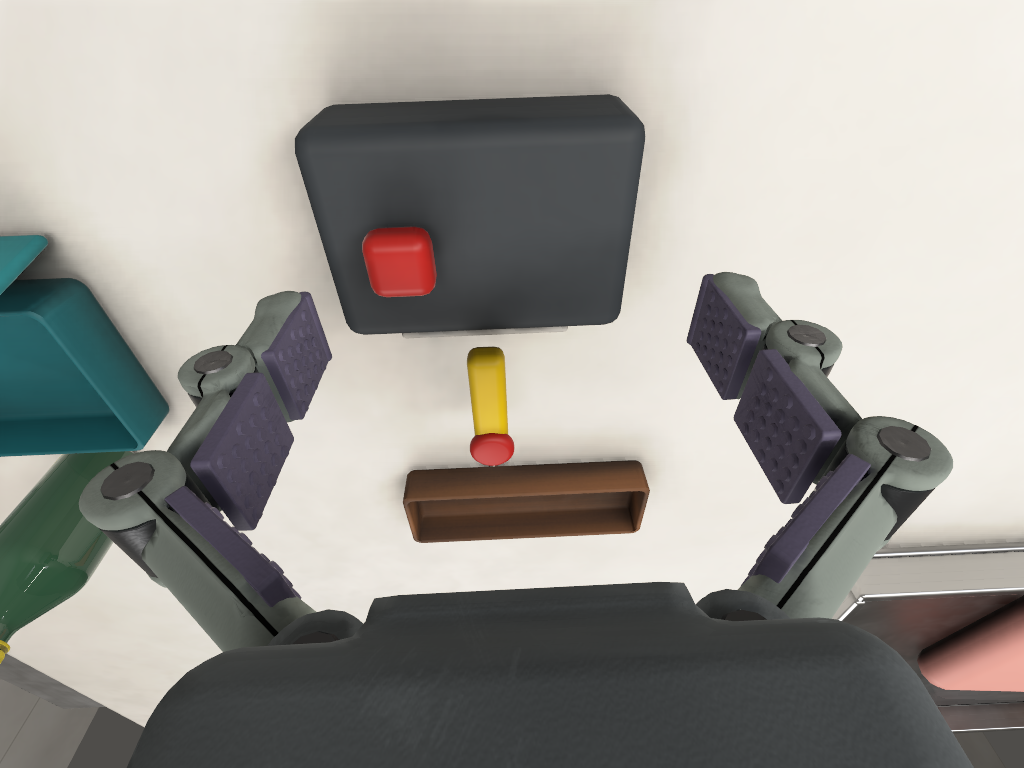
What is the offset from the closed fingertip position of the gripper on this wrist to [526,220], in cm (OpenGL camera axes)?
(0.7, 4.5, -5.2)

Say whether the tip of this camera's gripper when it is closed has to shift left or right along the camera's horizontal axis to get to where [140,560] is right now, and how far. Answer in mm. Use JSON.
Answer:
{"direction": "left", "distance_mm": 65}

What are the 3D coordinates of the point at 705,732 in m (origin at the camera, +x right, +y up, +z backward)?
(0.017, -0.030, -0.042)

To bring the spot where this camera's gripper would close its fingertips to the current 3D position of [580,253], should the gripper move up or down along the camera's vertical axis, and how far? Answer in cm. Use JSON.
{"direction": "up", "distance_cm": 3.5}

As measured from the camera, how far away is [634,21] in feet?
0.625

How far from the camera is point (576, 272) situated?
0.207 metres

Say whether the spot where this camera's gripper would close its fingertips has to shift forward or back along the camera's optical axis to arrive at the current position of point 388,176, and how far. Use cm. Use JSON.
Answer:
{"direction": "forward", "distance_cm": 3.9}

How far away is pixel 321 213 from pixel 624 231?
12.0 cm

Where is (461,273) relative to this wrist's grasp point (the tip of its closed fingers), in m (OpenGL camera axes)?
(-0.021, 0.027, -0.066)

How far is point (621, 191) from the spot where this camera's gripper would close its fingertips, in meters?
0.083

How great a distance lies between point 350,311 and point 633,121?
0.453 feet

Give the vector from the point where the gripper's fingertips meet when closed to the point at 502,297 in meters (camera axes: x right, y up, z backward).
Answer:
(-0.003, 0.018, -0.075)

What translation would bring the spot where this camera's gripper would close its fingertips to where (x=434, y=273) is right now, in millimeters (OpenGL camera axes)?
(-30, 24, -51)

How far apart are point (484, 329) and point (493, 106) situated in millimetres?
92

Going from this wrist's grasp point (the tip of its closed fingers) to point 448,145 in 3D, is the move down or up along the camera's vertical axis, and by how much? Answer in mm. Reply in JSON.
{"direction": "up", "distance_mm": 65}

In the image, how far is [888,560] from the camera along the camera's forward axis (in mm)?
458

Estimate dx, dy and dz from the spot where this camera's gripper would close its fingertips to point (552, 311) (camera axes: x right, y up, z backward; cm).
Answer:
(1.9, 1.3, -8.0)

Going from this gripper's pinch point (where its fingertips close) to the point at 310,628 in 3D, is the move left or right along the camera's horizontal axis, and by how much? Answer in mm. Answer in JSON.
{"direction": "left", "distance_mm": 25}

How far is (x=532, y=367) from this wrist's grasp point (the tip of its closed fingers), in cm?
16.7

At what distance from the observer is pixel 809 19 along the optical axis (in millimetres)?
192
